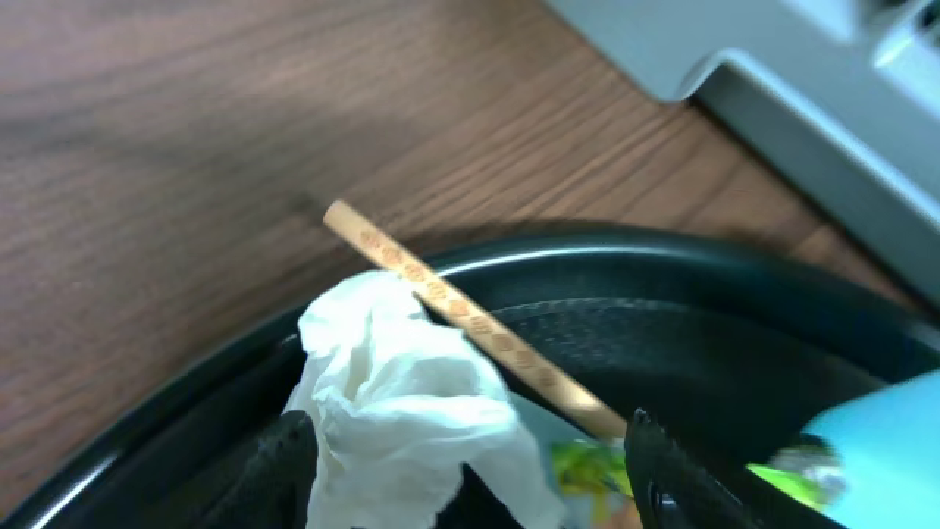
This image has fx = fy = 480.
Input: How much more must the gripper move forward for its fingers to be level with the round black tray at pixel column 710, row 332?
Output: 2.4 inches more.
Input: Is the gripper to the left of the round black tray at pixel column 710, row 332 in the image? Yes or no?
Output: Yes.
